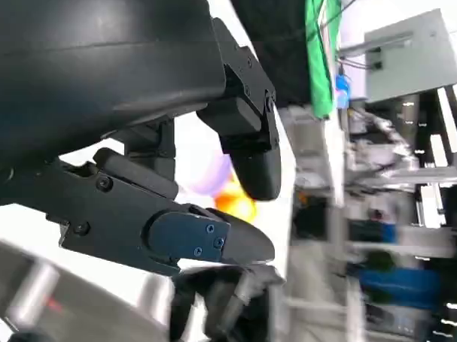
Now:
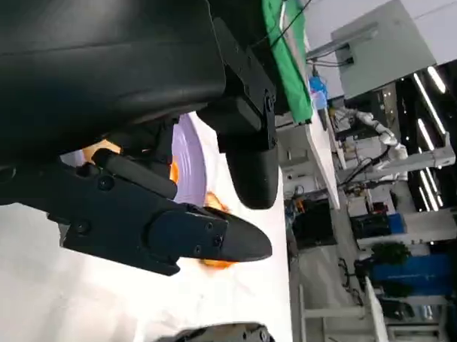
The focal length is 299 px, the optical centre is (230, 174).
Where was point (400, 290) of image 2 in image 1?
[384, 298]
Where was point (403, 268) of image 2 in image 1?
[392, 278]
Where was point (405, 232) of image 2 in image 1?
[400, 243]
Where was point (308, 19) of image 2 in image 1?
[345, 17]
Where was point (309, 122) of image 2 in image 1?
[327, 118]
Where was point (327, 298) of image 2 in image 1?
[312, 291]
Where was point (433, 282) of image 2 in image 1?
[418, 296]
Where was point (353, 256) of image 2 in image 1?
[345, 258]
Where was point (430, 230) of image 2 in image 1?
[425, 245]
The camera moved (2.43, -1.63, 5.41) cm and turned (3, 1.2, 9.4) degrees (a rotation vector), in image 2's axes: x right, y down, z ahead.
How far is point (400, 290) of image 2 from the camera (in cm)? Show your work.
Same point in image 1: (384, 298)
Lens distortion: small
Corrected for the turn = (384, 298) rotated by (-3, -1.2, -9.4) degrees = (399, 288)
Shift in y = 288 - 290 = -2 px, too small to triangulate
Estimated depth ≈ 468.5 cm
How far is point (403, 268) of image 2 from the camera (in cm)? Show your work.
Same point in image 1: (392, 278)
Lens distortion: small
Corrected for the turn = (392, 278) rotated by (-3, -1.2, -9.4) degrees = (403, 267)
Shift in y = 267 - 268 = -1 px, too small to triangulate
Estimated depth ≈ 470.0 cm
